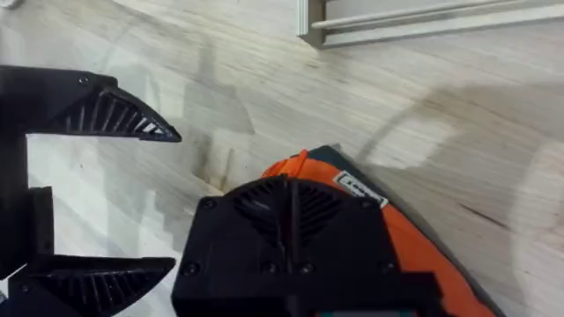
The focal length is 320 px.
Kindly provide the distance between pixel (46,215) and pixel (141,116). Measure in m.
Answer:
approximately 0.113 metres
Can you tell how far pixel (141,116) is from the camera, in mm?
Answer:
approximately 219 millimetres
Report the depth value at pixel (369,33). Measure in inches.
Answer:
approximately 9.7 inches
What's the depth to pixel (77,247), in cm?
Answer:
approximately 43.8 centimetres
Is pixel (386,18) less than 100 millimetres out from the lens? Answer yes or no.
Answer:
no
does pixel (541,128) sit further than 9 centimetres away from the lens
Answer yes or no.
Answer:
yes
